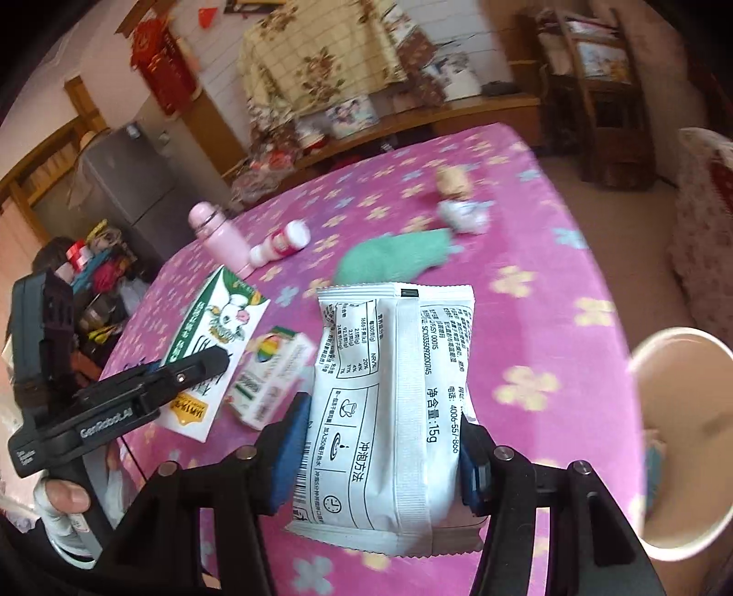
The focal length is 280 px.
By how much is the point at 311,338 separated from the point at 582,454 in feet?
0.90

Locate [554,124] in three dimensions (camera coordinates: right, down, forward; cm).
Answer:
(99.0, -107.8, 98.9)

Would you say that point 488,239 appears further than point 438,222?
No

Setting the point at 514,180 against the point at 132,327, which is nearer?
the point at 514,180

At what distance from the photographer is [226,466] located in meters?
0.07

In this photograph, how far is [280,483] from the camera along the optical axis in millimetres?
68

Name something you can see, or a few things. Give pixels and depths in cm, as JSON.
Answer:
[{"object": "white sachet", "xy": [390, 413], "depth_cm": 9.7}]

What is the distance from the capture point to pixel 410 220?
0.37 metres

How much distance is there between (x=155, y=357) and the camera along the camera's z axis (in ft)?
1.62

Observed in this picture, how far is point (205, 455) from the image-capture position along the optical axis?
0.844 feet

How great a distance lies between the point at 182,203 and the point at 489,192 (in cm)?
215.8

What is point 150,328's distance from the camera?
641mm

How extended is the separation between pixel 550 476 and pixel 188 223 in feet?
7.52

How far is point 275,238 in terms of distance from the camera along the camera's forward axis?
0.43 m

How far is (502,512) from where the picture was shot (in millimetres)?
51

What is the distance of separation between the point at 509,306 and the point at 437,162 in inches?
15.44

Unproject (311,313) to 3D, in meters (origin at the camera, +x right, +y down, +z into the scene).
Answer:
(-0.071, -0.012, 0.330)

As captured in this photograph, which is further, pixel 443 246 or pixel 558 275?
pixel 443 246
